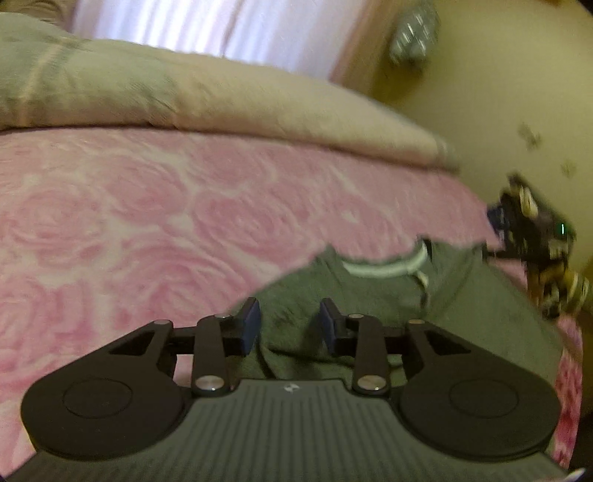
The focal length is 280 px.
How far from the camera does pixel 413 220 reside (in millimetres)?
456

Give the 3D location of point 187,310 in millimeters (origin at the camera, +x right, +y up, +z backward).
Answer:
(-68, -46, -169)

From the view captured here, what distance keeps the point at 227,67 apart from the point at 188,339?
567mm

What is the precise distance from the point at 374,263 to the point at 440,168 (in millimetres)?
823

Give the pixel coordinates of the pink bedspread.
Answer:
(148,223)

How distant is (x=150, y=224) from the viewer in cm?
21.9

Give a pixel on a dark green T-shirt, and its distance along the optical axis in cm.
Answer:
[463,308], 26.2 cm

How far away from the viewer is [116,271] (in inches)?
6.57

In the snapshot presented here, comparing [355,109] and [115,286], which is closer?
[115,286]

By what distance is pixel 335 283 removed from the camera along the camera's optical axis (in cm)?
23.5

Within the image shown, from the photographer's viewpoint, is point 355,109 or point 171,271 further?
point 355,109

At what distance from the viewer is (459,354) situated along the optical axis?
0.063m

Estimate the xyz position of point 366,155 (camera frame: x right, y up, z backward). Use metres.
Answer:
(0.191, 0.216, -0.661)

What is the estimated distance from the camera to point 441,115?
5.518ft

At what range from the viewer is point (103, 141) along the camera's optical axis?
0.300 meters

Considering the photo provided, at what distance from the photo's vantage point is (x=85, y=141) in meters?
0.282

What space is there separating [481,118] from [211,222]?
2.025 metres

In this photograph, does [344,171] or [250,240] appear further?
[344,171]

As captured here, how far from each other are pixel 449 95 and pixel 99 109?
7.005 ft
